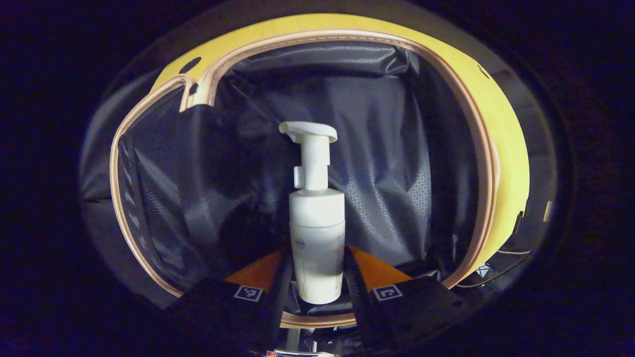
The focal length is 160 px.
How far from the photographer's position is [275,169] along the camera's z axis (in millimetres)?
130

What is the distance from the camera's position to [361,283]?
0.250 ft

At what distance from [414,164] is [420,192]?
36 millimetres

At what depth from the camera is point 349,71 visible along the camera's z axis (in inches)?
4.79

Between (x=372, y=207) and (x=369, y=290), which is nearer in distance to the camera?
(x=369, y=290)

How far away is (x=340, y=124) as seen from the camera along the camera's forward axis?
13.5 cm

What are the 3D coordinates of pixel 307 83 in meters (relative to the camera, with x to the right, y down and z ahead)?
(-0.013, -0.106, 0.125)

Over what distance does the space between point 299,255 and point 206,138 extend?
12.0 cm

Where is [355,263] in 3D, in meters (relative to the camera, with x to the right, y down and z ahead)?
(0.026, 0.068, 0.103)

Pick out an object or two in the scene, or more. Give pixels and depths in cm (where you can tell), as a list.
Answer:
- white pump bottle (315, 223): 10.1 cm
- suitcase (488, 149)

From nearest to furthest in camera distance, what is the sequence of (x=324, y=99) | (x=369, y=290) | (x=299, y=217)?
(x=369, y=290), (x=299, y=217), (x=324, y=99)

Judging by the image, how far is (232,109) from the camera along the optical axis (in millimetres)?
113

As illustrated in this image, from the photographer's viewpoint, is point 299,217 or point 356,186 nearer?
point 299,217

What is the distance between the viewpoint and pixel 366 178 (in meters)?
0.144

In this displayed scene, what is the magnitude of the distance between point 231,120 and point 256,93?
3.9 centimetres

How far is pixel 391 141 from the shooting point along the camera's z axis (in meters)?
0.146

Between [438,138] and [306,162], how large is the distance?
14.8cm

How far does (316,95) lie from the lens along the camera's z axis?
128 millimetres
